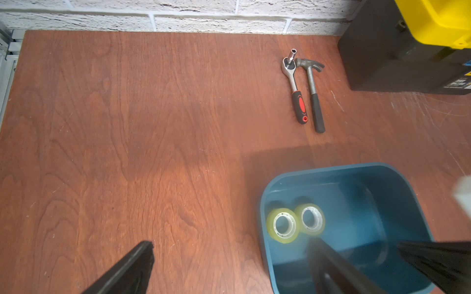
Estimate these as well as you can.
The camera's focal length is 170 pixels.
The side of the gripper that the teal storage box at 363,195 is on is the right.
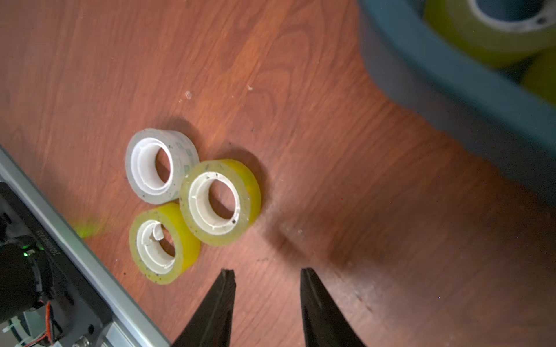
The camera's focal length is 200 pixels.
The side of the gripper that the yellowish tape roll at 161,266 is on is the left.
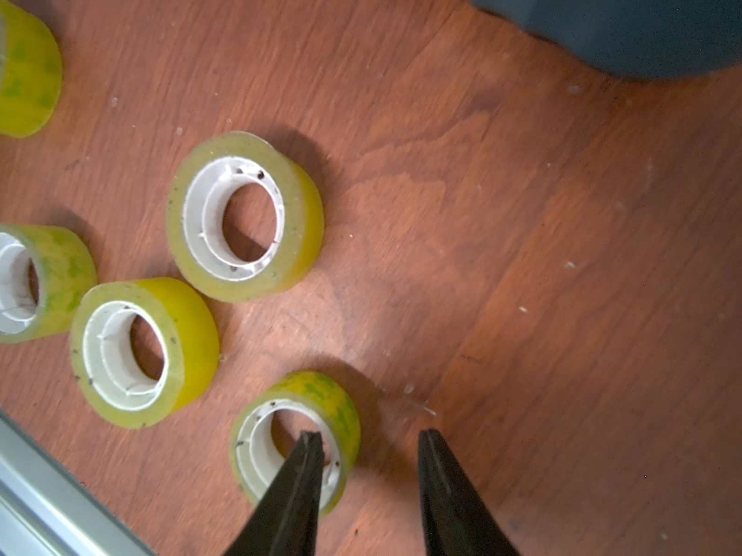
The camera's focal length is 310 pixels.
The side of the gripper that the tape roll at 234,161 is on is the left.
